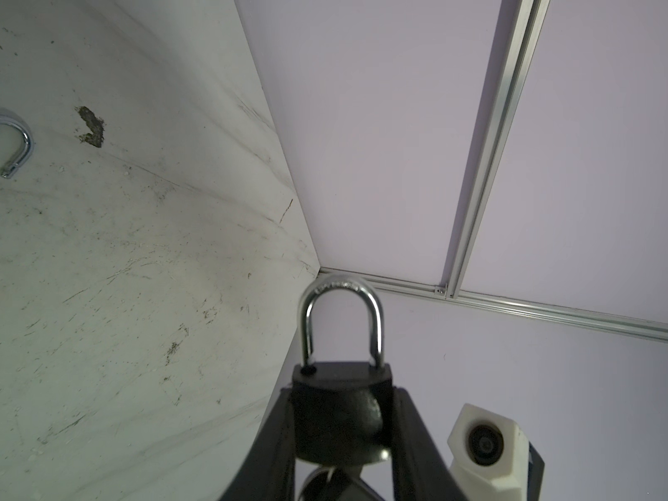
Judging by depth only, is the point at (320,66) nearer to the viewer than the black padlock at (338,416)? Answer: nope
Find which of the point at (601,198) and the point at (120,421) lies farther from the camera. Answer: point at (601,198)
Am I right that the point at (559,158) is closer to the camera than the point at (79,116), or not? Answer: nope
Compute the depth of the point at (320,74) in camera coordinates. (Unit: inches) Just the number. Answer: 18.2
Quick one: depth of the point at (658,433)? (Unit: inches) Just the number. Answer: 21.4
The black padlock at (338,416) and the point at (320,74): distance? (Unit: inches) Just the number. Answer: 19.5
Could you tell me how far apart the point at (559,158) and the point at (120,421) really are? (Unit: inches) Just the number. Answer: 26.7
